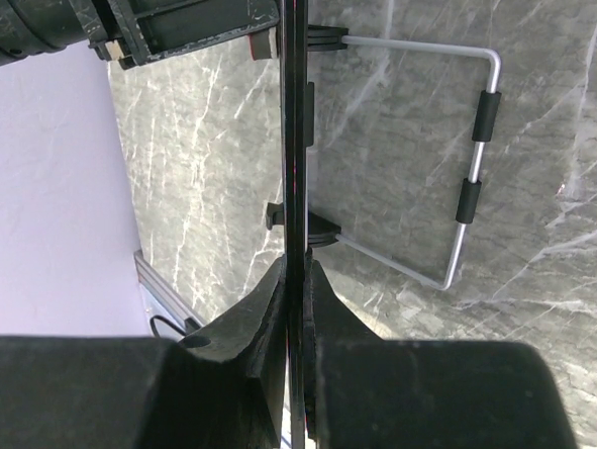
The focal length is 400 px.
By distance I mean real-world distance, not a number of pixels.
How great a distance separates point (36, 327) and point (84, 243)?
0.176 metres

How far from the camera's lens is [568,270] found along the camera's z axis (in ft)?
0.685

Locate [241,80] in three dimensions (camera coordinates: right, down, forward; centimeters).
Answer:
(-5.1, -12.9, 35.5)

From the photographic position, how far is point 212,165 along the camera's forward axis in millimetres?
448

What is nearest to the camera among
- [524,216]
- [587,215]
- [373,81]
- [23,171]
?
[587,215]

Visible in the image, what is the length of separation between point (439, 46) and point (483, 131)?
54 millimetres

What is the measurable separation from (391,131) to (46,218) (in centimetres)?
60.2

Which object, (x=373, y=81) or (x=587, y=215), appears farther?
(x=373, y=81)

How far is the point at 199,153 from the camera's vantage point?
1.511ft

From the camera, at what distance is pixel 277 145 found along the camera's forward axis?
13.87 inches

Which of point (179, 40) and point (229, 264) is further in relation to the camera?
point (229, 264)

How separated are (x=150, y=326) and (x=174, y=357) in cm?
94.5

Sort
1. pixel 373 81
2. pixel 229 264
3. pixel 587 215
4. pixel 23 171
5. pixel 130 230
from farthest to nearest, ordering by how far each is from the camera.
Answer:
pixel 130 230, pixel 23 171, pixel 229 264, pixel 373 81, pixel 587 215

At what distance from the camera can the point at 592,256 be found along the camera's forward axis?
0.198 m

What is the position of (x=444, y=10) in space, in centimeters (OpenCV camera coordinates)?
(7.9, -11.6, 20.8)

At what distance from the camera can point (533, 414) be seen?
0.096 feet

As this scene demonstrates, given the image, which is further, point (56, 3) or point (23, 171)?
point (23, 171)

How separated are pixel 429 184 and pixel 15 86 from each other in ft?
1.848

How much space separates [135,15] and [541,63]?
0.682 ft

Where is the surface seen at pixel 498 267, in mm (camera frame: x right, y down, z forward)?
(123, 26, 238)

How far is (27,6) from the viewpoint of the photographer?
21.1cm

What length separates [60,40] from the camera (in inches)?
9.06

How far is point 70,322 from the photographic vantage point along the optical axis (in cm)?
76.2
